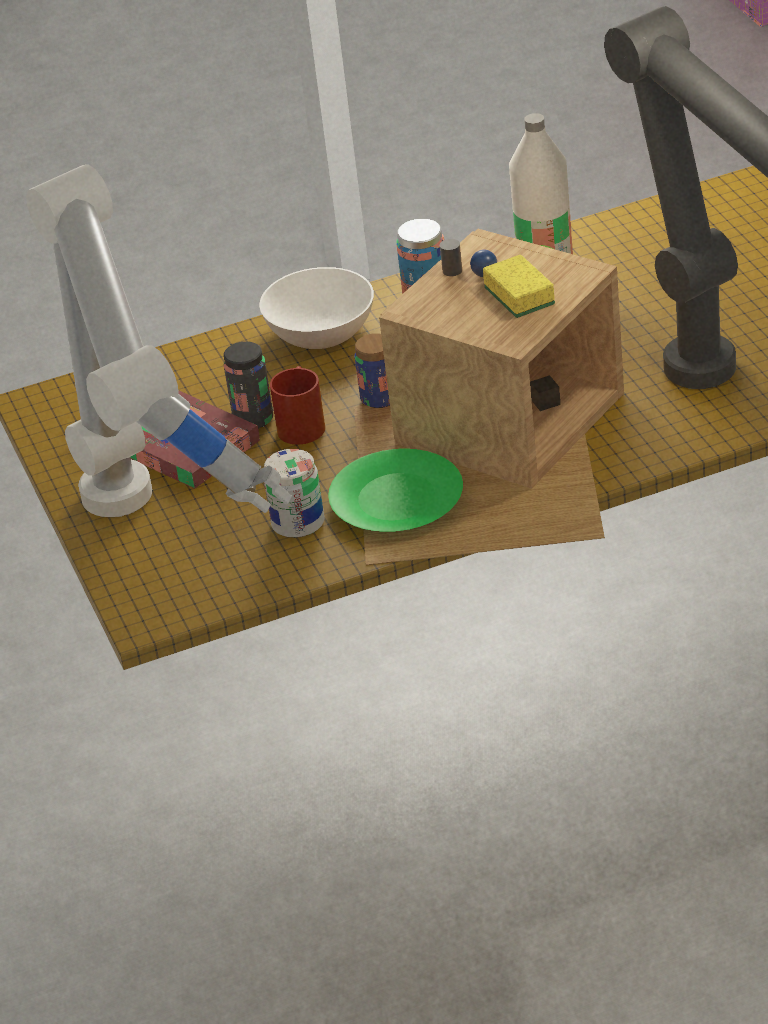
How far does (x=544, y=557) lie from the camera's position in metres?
4.71

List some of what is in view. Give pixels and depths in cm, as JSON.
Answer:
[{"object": "bowl", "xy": [317, 306], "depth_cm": 417.6}, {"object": "jar", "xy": [248, 383], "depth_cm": 389.7}]

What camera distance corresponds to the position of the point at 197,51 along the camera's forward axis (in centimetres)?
636.8

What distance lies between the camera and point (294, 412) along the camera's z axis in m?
3.88

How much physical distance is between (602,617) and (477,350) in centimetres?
101.6

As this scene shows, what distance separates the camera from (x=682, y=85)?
3.62 metres

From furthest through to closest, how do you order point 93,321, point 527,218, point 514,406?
point 527,218 → point 514,406 → point 93,321

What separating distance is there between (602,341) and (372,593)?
96.8cm

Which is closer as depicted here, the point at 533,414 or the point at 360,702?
the point at 533,414

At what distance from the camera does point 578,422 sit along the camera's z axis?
3.85m

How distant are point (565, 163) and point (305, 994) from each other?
1319 millimetres

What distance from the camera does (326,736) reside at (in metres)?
4.40

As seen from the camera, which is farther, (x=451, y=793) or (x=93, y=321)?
(x=451, y=793)

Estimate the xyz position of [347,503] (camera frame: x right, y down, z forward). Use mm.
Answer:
(-52, -12, 3768)

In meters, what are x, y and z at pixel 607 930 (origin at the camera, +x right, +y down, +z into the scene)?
(0.339, 0.635, 3.995)

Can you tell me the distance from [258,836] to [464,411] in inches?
34.45

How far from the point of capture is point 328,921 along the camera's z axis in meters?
4.07

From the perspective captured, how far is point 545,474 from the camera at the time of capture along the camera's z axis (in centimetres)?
379.2
